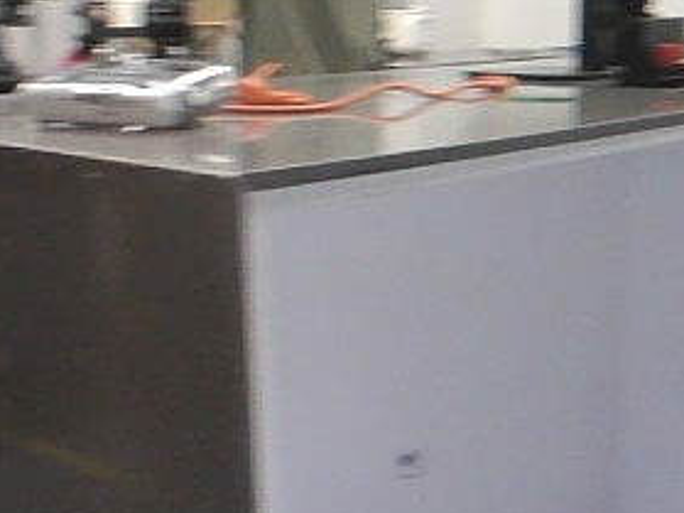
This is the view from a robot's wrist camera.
**What depth would a depth sensor at the camera report for the spot at pixel column 143, row 236?
1. 0.4ft
2. 1.5ft
3. 0.8ft
4. 3.0ft**
4. 3.0ft

**What distance separates the spot at pixel column 668, row 136 from the camera?
1. 1.4ft
2. 4.1ft
3. 2.4ft**
2. 4.1ft

**I'm checking: the spot at pixel column 418, row 249 further than 10ft from the camera?
1. Yes
2. No**
2. No

**Find the depth of the spot at pixel column 611, row 391.
1. 6.3ft
2. 23.4ft
3. 12.2ft**
1. 6.3ft

**How far off is the spot at pixel column 611, row 391 from the spot at pixel column 8, row 376?
1. 1.8ft
2. 3.7ft**
2. 3.7ft

**Can you tell how far the spot at pixel column 8, row 376 is from the camera?
1. 3.5ft
2. 2.5ft
3. 1.2ft
4. 1.7ft**
1. 3.5ft

**What distance is the spot at pixel column 638, row 212 from the camera at?
1. 6.2ft
2. 9.4ft
3. 14.2ft
4. 21.5ft**
1. 6.2ft

**What is the distance between the camera and the spot at pixel column 302, row 47?
1. 7.4ft
2. 3.5ft**
1. 7.4ft

